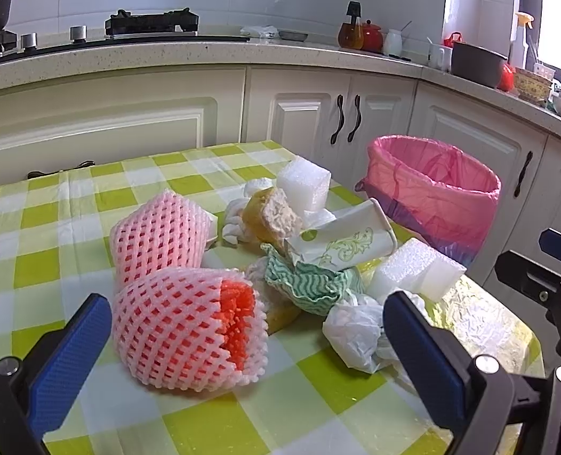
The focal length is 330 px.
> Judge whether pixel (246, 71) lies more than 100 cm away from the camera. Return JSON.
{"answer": false}
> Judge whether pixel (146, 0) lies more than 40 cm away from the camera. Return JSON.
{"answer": true}
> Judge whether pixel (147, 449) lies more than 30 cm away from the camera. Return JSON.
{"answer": false}
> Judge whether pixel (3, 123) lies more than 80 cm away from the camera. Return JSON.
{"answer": false}
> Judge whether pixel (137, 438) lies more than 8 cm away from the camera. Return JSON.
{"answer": true}
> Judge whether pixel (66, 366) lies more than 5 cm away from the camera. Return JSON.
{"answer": true}
